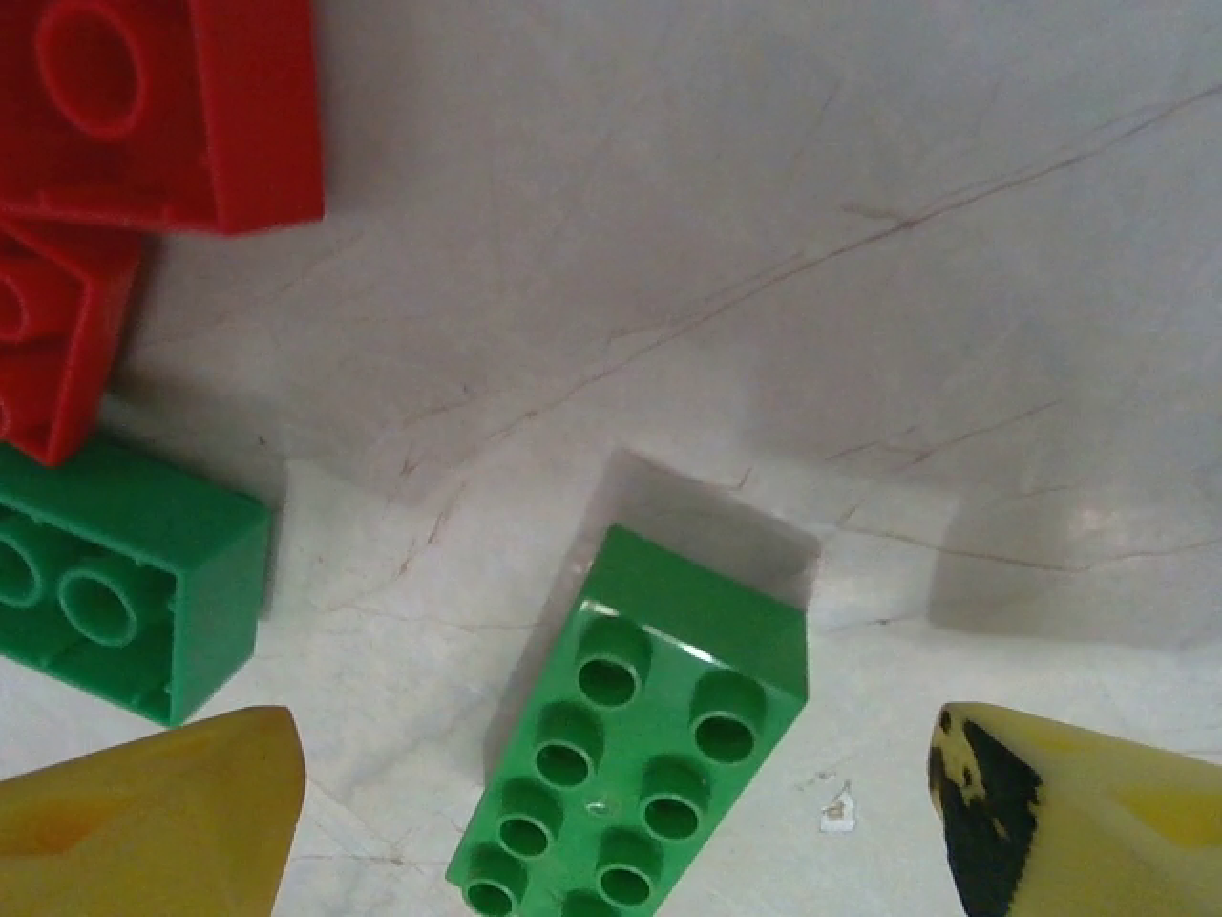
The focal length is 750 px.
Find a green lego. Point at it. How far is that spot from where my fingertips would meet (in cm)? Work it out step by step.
Where the fingertips would meet: at (614, 744), depth ≈ 9.3 cm
Green lego: at (673, 682), depth ≈ 9.5 cm
Forward = object depth - fingertip depth = 9.5 - 9.3 = 0.2 cm
Right of the fingertips ≈ 0.8 cm
Down from the fingertips ≈ -0.7 cm
Distance = sqrt(forward^2 + right^2 + down^2) = sqrt(0.2^2 + 0.8^2 + (-0.7)^2) = 1.1 cm
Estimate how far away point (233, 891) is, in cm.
7.8
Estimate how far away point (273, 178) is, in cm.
8.4
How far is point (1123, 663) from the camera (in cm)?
10.1
